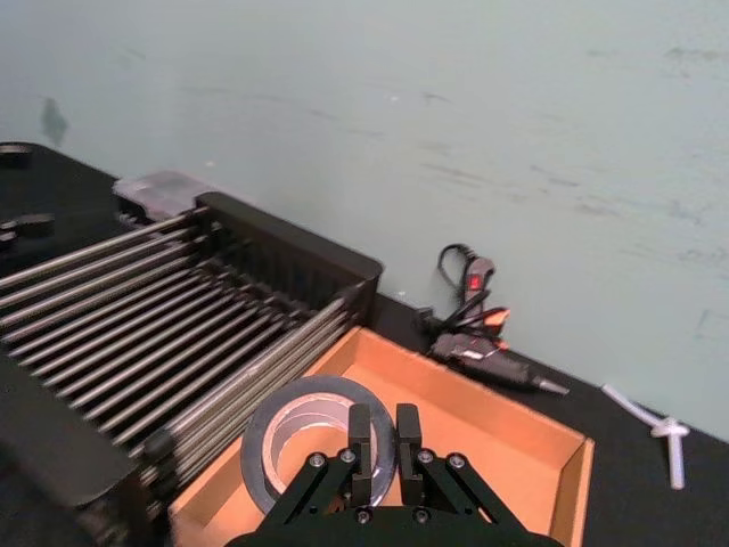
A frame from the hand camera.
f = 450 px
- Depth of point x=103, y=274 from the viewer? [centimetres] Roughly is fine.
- Somewhere near 41 centimetres.
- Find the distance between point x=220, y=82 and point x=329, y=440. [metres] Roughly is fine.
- My estimate is 0.42 metres.
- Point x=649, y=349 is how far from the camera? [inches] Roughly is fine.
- It's roughly 15 inches from the lens.
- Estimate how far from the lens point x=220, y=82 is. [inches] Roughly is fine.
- I'd say 20 inches.
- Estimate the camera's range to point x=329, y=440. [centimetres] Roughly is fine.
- Estimated at 33 centimetres.
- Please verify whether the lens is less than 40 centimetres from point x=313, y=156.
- Nope.
